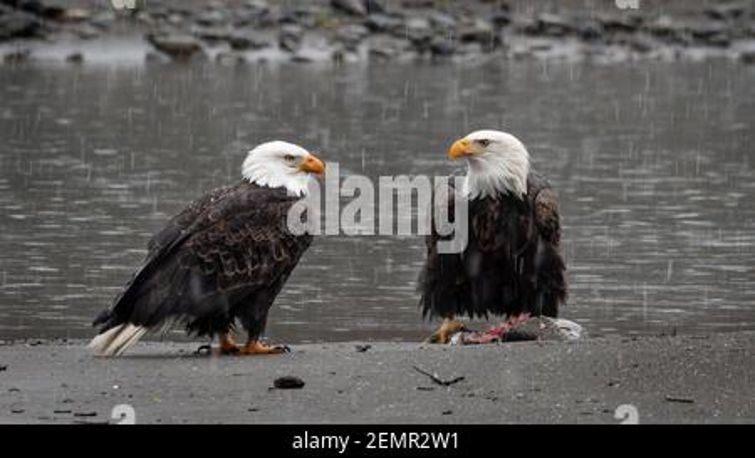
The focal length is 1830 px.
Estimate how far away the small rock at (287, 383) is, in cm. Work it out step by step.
Edges: (272, 383), (305, 383)
Actual size: about 15.3 cm
Size in pixels = 305 - 272 = 33 px
Depth = focal length * actual size / size in pixels = 1830 * 15.3 / 33 = 848.5 cm
